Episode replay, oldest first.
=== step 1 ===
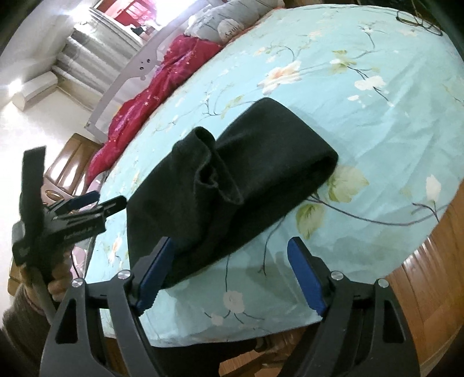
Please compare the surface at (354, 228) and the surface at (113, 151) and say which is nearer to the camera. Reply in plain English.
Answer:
The surface at (354, 228) sits closer.
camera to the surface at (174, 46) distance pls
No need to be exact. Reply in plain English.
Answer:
It's roughly 916 millimetres from the lens.
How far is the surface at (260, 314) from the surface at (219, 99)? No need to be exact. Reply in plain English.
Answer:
Just about 381 millimetres.
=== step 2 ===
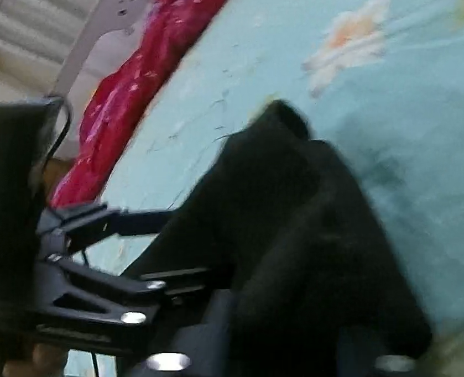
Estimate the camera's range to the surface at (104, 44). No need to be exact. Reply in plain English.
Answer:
Somewhere near 1594 millimetres.
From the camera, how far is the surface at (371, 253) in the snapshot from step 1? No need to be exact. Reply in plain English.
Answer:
The surface at (371, 253) in the snapshot from step 1 sits about 95 millimetres away.
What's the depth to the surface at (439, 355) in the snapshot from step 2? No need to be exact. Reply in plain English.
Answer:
Roughly 97 millimetres.
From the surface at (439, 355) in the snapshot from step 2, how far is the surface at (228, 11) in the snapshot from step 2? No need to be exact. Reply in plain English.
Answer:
Best guess: 776 millimetres.
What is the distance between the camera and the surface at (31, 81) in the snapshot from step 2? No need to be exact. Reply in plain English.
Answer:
Approximately 2212 millimetres.
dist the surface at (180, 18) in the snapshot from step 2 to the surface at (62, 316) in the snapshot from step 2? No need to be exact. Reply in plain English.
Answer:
It comes to 909 millimetres.
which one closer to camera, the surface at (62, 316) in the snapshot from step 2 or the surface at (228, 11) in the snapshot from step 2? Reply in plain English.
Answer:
The surface at (62, 316) in the snapshot from step 2, I think.
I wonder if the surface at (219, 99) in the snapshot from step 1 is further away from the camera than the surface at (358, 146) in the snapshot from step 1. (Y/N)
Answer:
Y
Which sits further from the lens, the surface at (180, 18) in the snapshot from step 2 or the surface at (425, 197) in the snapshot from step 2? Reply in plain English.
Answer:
The surface at (180, 18) in the snapshot from step 2 lies farther out.
